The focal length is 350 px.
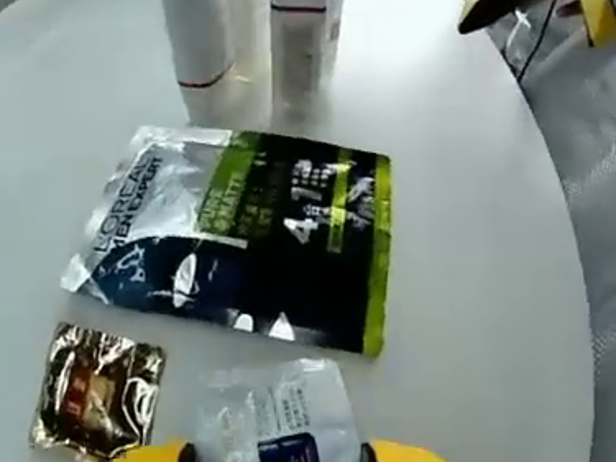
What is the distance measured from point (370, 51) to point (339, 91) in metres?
0.08

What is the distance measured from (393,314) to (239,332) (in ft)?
0.23

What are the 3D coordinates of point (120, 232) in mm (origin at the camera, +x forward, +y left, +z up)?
(160, 95, 2)

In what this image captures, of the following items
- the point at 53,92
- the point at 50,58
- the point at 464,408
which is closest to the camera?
the point at 464,408

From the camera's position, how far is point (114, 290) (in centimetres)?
14.4

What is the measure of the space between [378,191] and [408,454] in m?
0.14

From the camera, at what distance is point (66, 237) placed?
0.526ft

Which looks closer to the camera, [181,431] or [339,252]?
[181,431]

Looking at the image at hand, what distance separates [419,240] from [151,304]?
0.14m

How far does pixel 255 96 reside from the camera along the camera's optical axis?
0.748ft

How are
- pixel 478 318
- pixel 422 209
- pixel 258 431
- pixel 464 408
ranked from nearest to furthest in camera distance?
1. pixel 258 431
2. pixel 464 408
3. pixel 478 318
4. pixel 422 209

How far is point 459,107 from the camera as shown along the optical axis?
246 millimetres

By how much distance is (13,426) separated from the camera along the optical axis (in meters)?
0.10

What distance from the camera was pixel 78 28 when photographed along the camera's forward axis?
12.82 inches

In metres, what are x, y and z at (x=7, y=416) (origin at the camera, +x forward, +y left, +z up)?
(0.105, 0.151, -0.086)

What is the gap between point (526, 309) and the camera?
15.9 cm

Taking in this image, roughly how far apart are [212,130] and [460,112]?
0.18 meters

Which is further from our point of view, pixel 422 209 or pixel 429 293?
pixel 422 209

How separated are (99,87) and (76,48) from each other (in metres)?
0.13

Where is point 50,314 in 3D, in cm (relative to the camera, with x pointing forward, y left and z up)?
(13.6, 13.0, -3.7)

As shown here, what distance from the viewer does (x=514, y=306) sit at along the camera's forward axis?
16.0 centimetres

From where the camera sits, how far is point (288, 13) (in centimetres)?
14.7

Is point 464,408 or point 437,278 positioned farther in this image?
point 437,278
